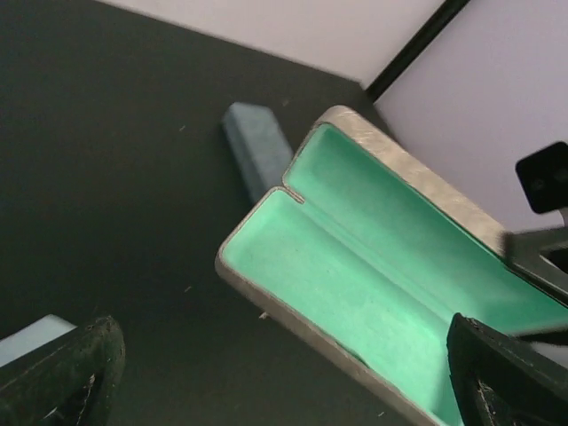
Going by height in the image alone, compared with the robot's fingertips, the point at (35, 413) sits lower.
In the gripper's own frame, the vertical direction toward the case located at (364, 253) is down.
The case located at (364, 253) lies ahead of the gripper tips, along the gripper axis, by 9.9 centimetres.
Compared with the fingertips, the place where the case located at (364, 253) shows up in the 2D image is higher.
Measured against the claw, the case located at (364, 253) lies right.
